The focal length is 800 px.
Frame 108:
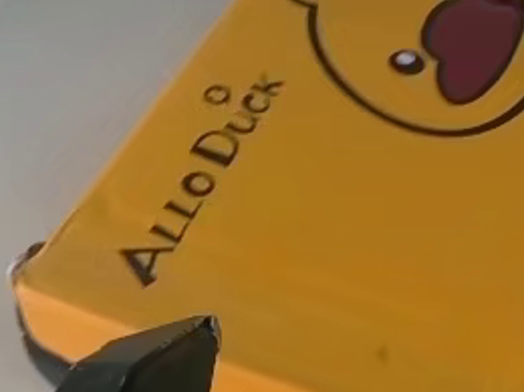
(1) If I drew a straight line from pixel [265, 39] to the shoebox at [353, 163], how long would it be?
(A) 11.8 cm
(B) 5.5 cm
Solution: (B)
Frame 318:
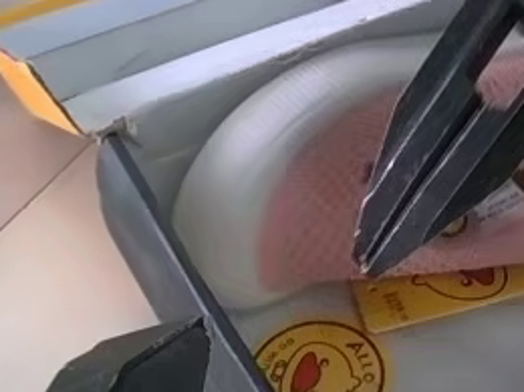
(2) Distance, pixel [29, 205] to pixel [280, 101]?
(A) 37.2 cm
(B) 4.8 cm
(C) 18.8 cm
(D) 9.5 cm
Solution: (D)
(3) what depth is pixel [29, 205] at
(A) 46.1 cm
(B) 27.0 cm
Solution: (B)
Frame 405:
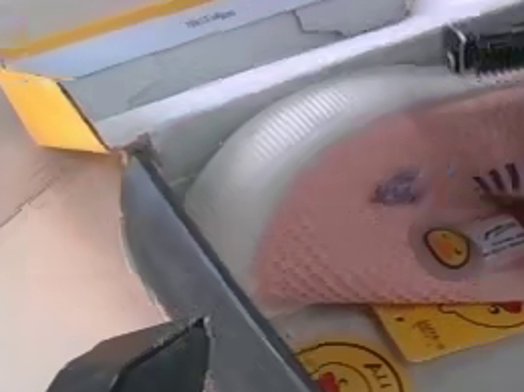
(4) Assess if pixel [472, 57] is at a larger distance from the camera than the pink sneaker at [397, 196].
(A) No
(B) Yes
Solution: (A)
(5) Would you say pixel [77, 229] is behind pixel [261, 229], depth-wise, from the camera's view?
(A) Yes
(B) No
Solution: (A)
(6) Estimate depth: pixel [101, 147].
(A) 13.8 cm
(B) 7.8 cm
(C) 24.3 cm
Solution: (C)
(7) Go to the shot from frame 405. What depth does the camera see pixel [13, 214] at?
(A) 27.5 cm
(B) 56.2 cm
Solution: (A)
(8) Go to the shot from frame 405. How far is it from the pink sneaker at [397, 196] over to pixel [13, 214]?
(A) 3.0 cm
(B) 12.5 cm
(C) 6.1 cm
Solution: (B)
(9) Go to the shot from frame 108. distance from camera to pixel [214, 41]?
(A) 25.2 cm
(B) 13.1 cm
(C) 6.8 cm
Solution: (A)
